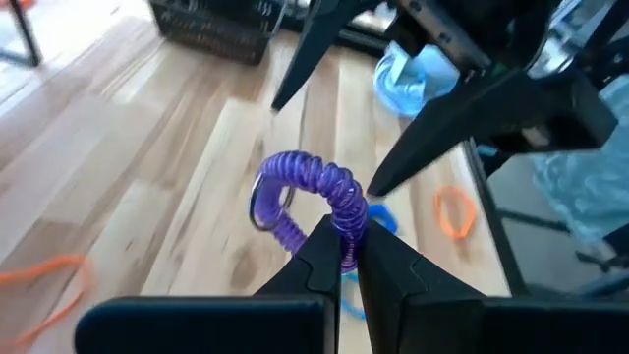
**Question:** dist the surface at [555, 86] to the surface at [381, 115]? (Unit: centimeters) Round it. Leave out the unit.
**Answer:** 30

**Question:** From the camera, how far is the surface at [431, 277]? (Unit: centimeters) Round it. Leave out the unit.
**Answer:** 6

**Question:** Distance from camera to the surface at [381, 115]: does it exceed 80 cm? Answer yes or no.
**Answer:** no

